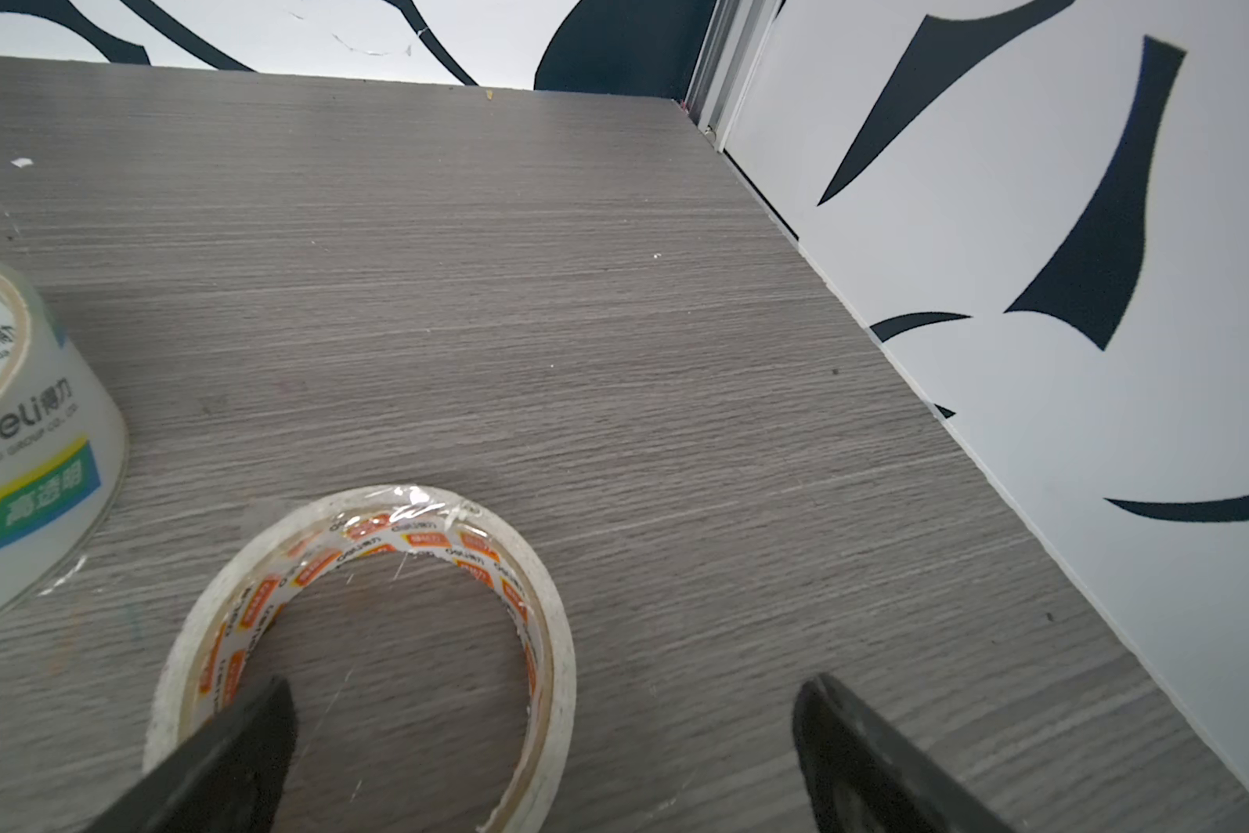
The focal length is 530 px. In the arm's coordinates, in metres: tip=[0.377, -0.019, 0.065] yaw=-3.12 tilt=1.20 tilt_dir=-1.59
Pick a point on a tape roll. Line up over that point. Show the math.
Tape roll: at (400, 505)
Going straight down, the gripper lands at: (524, 742)
Offset right in the image ≈ -0.036 m
Offset up in the image ≈ 0.052 m
Image right, in the arm's axes = (cos(yaw), sin(yaw)) = (cos(-3.12), sin(-3.12)) = (-1.000, -0.022)
Image up, in the arm's axes = (-sin(yaw), cos(yaw)) = (0.022, -1.000)
Move = offset right × image right + offset up × image up = -0.036 × (-1.000, -0.022) + 0.052 × (0.022, -1.000) = (0.037, -0.051) m
Target = tip + move = (0.377, -0.019) + (0.037, -0.051) = (0.414, -0.070) m
Distance to move = √(0.037² + (-0.051)²) = 0.063 m
Lined up before moving (within 0.02 m)? 0.063 ≥ 0.02, so no
